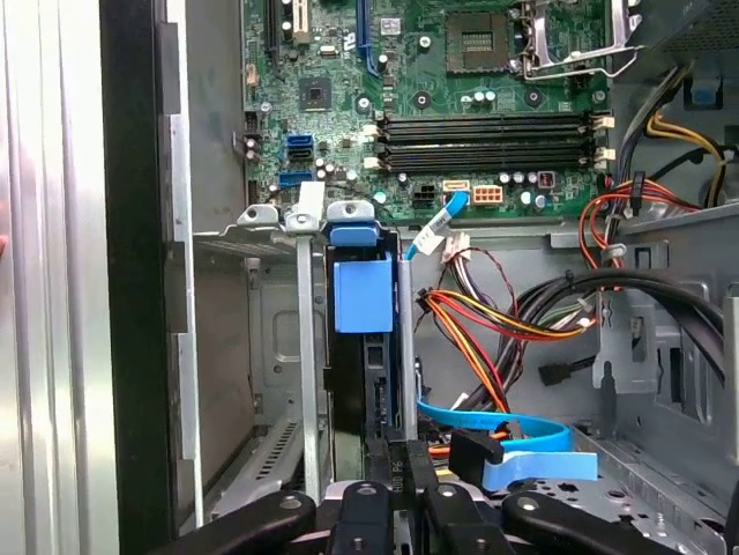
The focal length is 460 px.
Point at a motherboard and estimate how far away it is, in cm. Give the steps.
Position in the image: (398, 103)
Opposite edges: (245, 112), (606, 112)
Size in pixels = 606 − 245 = 361 px
Real size ≈ 23.3 cm
Distance from the camera = focal length × real size / size in pixels = 460 × 23.3 / 361 = 29.7 cm
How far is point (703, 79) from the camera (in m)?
0.31
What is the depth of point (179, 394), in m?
0.16
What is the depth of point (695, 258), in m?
0.23
